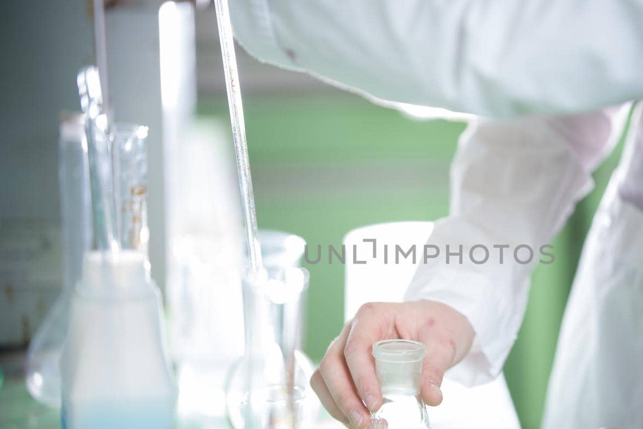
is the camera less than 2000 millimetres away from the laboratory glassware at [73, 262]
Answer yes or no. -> Yes
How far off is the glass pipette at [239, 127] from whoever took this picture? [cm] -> About 71.7 centimetres
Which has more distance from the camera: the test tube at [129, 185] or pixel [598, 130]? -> Pixel [598, 130]
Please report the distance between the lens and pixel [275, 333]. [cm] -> About 75.4 centimetres
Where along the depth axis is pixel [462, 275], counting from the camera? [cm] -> About 93.2 centimetres
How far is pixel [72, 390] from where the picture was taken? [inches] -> About 27.1 inches
